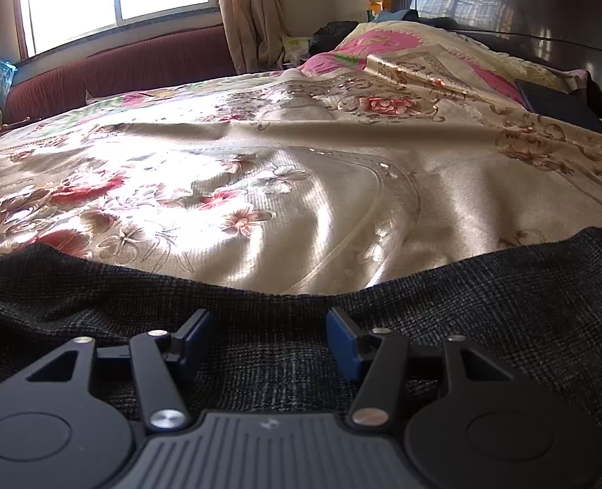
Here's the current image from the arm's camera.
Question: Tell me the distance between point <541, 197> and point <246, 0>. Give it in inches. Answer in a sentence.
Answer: The vector from point <541, 197> to point <246, 0> has a length of 83.7 inches.

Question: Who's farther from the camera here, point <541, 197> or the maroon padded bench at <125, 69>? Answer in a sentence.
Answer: Between point <541, 197> and the maroon padded bench at <125, 69>, the more distant from the lens is the maroon padded bench at <125, 69>.

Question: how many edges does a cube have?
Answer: a cube has 12 edges.

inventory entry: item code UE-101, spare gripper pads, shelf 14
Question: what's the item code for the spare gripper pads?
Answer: the item code is UE-101.

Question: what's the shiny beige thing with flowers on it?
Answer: a floral bedspread

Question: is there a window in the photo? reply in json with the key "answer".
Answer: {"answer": "yes"}

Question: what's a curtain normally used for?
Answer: it's used to cover a window and block out light or give privacy.

